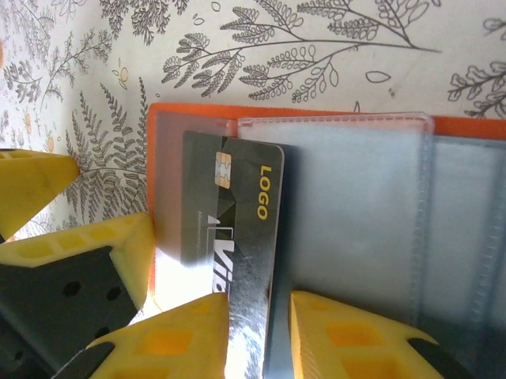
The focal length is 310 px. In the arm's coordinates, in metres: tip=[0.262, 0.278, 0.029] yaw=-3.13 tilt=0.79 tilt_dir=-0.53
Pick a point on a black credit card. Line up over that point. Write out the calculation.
Black credit card: at (237, 205)
Where the gripper would land: (271, 300)
Offset right in the image ≈ -0.014 m
Offset up in the image ≈ 0.030 m
Image right, in the arm's axes = (cos(yaw), sin(yaw)) = (cos(-3.13), sin(-3.13)) = (-1.000, -0.012)
Image up, in the arm's axes = (-sin(yaw), cos(yaw)) = (0.012, -1.000)
Move = offset right × image right + offset up × image up = -0.014 × (-1.000, -0.012) + 0.030 × (0.012, -1.000) = (0.014, -0.030) m
Target = tip + move = (0.262, 0.278) + (0.014, -0.030) = (0.276, 0.248) m
Distance to move = √(0.014² + (-0.030)²) = 0.033 m
Lined up to begin with (within 0.02 m)? 0.033 ≥ 0.02, so no
